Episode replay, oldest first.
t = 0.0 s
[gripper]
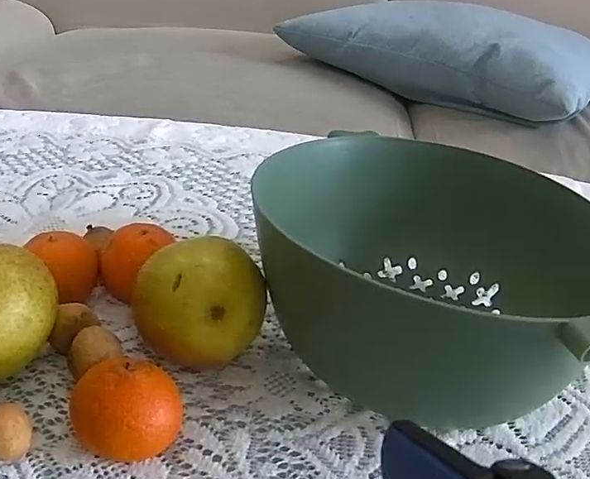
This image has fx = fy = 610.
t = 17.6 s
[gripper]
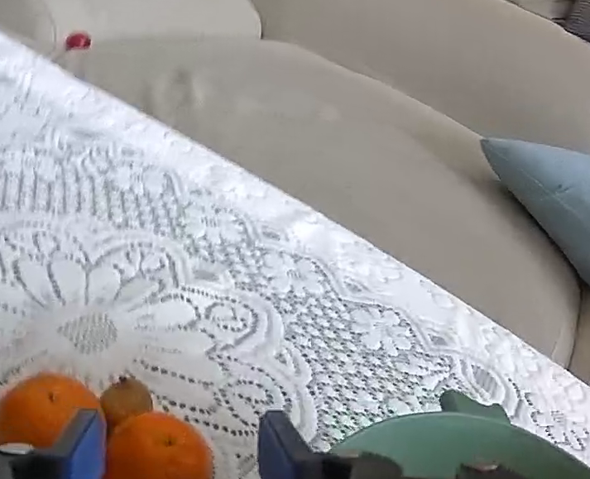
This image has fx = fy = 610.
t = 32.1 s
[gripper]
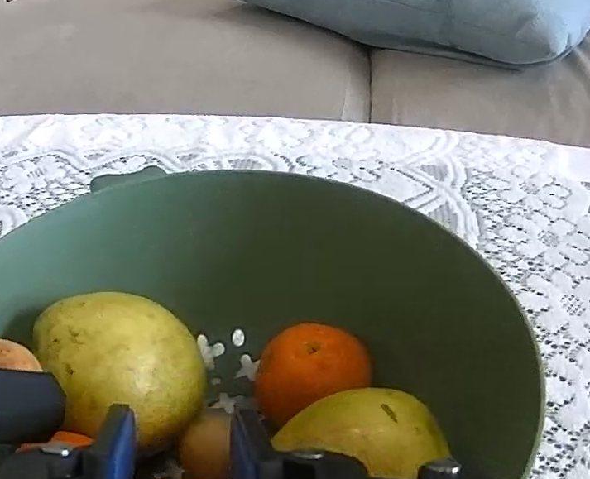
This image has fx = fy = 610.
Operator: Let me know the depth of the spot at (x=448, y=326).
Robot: 21.4 cm
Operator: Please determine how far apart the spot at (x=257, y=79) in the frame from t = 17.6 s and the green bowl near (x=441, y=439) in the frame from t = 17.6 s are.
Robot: 67.4 cm
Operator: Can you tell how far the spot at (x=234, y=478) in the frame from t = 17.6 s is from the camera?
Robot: 27.4 cm
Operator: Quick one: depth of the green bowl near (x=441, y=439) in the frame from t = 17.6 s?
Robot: 23.5 cm
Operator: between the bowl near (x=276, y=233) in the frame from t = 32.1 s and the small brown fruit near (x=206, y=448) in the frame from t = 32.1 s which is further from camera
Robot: the bowl
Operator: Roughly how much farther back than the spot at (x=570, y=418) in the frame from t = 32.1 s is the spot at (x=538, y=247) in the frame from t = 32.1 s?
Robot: 11.1 cm
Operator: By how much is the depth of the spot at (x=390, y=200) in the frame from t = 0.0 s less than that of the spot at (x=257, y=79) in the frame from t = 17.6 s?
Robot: 45.3 cm
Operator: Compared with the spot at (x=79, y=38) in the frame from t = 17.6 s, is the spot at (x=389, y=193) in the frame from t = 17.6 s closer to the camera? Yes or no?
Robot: yes
